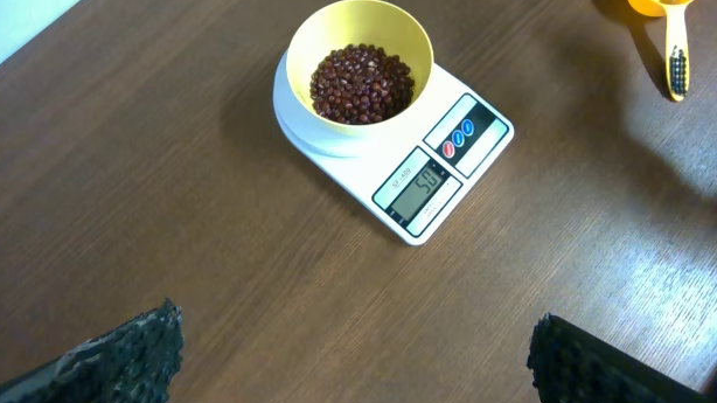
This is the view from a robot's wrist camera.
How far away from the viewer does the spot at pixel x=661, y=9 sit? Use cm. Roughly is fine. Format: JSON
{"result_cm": 37}
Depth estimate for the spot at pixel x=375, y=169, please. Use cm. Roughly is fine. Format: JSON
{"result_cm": 35}
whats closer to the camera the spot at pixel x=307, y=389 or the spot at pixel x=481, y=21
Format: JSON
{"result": "spot at pixel x=307, y=389"}
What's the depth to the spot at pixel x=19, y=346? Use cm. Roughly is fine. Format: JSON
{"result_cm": 35}
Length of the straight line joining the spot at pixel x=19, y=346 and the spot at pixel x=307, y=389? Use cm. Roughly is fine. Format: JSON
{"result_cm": 27}
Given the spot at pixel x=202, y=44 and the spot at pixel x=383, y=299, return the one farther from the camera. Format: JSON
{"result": "spot at pixel x=202, y=44"}
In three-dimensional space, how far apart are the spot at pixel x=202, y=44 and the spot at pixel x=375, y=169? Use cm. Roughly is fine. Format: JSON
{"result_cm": 25}
